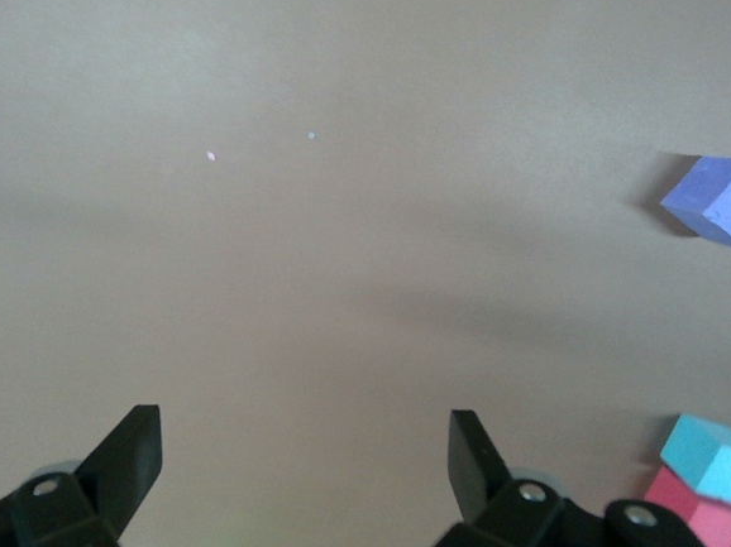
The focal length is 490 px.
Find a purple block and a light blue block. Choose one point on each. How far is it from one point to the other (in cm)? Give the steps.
Purple block: at (702, 200), depth ≈ 44.9 cm
Light blue block: at (700, 451), depth ≈ 52.0 cm
Offset across the image ≈ 26.7 cm
Depth offset = 52.0 − 44.9 = 7.1 cm
Total distance = √(offset across the image² + depth offset²) = √(26.7² + 7.1²) = 27.6 cm
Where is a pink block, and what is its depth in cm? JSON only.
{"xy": [710, 518], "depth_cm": 52.8}
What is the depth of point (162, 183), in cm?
48.5
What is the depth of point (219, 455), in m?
0.557
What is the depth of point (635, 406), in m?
0.550
